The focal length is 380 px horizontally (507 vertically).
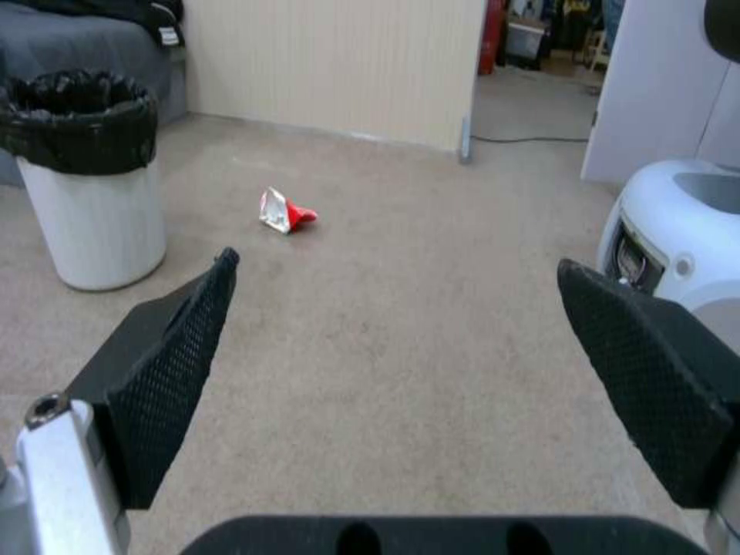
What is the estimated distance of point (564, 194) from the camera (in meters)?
1.308

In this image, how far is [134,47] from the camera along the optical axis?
1.234 m

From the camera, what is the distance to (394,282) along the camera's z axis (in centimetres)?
81.6

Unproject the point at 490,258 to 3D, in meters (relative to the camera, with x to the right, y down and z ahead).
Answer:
(0.290, -0.038, 0.925)

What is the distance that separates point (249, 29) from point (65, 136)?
1.099 meters

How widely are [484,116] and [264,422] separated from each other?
76.65 inches

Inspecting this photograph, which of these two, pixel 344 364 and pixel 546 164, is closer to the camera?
pixel 344 364

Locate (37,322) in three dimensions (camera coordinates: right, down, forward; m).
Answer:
(-0.565, 0.054, 0.633)

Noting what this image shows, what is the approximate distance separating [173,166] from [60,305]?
0.621m

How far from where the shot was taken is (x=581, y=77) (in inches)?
157.25

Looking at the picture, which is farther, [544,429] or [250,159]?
[250,159]

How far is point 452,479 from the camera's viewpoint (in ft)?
1.595

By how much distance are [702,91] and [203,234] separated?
166.2cm

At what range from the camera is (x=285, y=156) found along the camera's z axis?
135.3cm

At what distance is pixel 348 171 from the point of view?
4.225ft

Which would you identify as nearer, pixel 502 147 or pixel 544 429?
pixel 544 429

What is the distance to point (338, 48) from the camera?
1.492 meters
